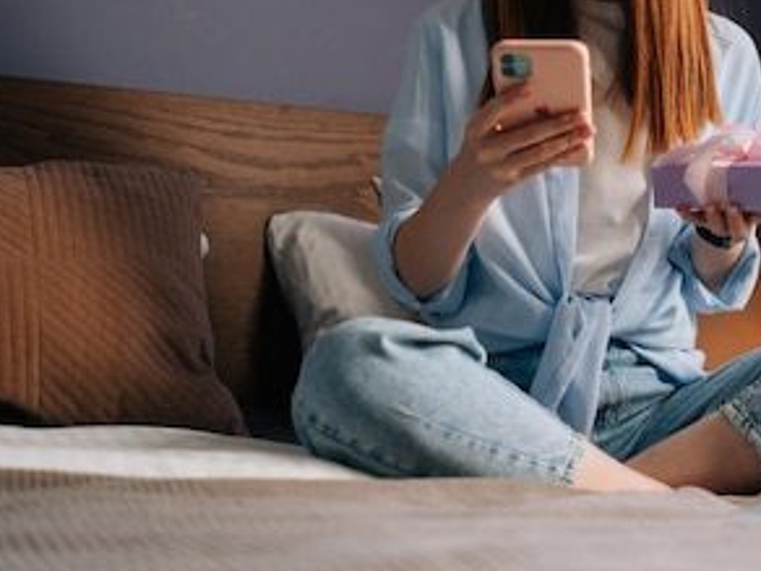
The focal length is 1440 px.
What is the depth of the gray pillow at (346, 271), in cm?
210.7
